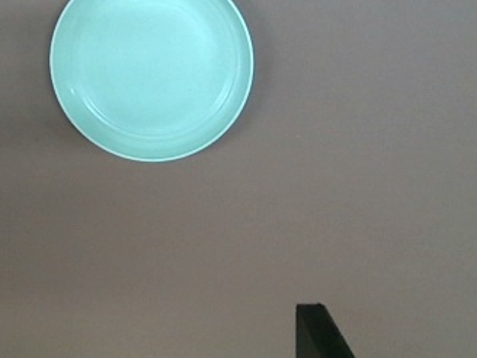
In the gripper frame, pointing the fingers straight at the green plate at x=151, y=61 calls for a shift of 1.1 centimetres left and 4.6 centimetres up.
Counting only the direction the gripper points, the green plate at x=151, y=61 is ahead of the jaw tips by 41.5 centimetres.
